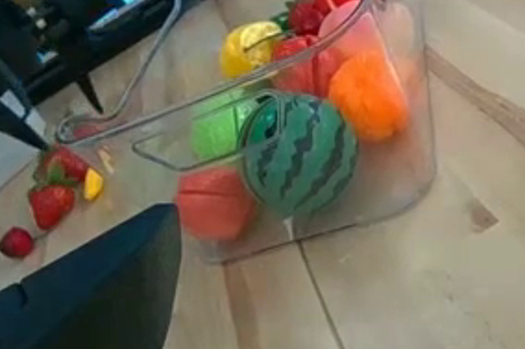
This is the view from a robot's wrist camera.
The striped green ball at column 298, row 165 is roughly 6 centimeters across.
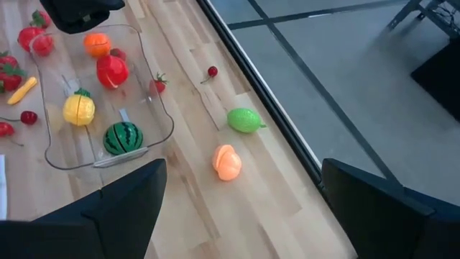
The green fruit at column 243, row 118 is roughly 7 centimeters across.
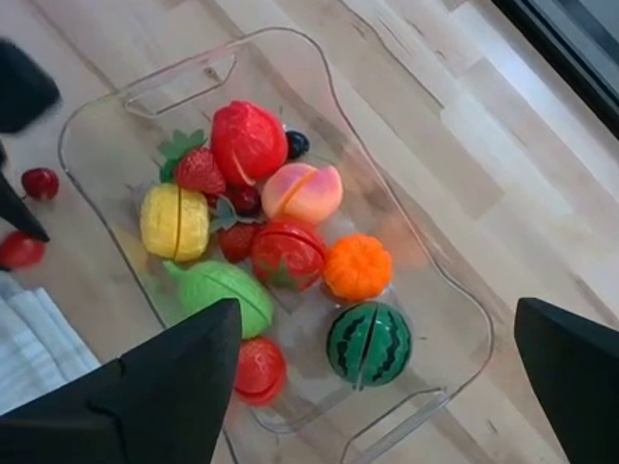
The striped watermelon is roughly 6 centimeters across.
